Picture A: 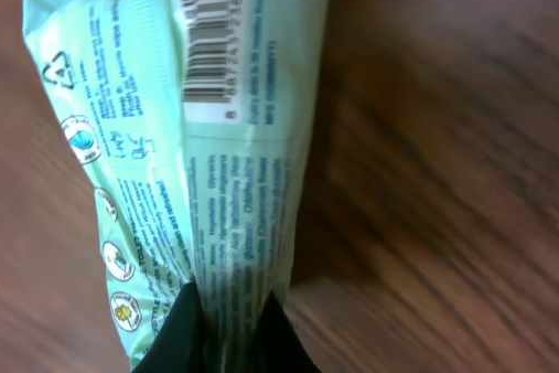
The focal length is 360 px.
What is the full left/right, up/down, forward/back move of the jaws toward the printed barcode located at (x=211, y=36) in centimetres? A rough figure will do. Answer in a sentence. The end effector reaches the printed barcode located at (x=211, y=36) with its fingertips after moving 0 centimeters to the left, 7 centimeters up and 0 centimeters back.
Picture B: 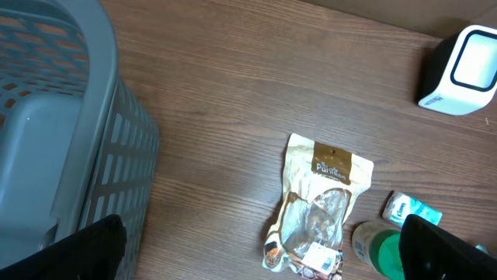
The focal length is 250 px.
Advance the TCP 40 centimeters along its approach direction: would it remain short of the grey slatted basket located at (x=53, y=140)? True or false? False.
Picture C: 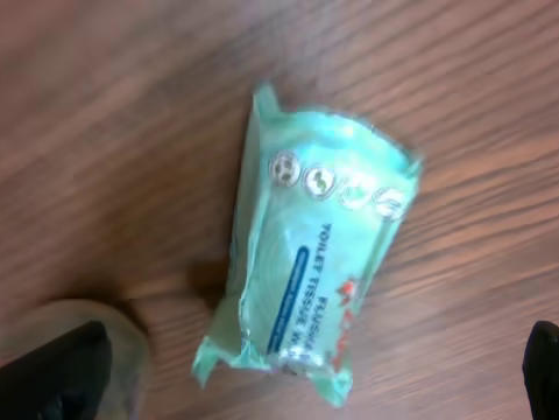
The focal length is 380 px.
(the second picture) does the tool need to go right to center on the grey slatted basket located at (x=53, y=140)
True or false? False.
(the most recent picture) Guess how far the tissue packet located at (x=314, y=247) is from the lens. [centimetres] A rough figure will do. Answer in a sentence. The estimated depth of the tissue packet located at (x=314, y=247) from the camera is 15 centimeters.
